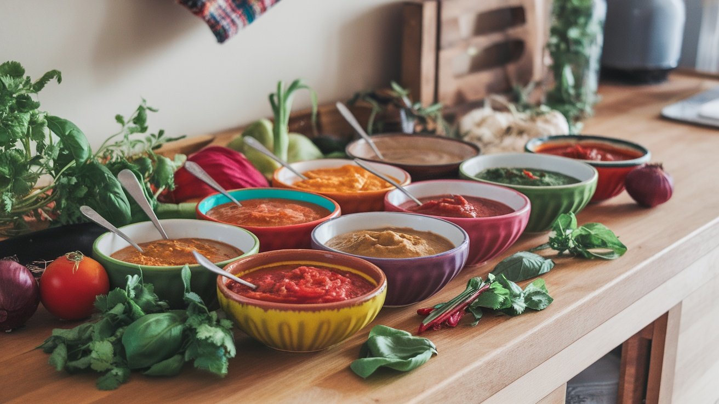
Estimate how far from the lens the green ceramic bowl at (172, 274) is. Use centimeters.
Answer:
Approximately 95.0 cm
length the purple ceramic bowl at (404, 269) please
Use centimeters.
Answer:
Approximately 13.3 cm
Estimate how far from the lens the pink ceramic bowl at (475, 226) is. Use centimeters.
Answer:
Approximately 107.1 cm
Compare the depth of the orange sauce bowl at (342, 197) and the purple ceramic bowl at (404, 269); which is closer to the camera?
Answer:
The purple ceramic bowl
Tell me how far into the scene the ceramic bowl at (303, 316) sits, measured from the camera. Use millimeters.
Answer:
Approximately 891 mm
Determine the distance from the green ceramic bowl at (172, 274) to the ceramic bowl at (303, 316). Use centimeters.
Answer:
Approximately 13.1 cm
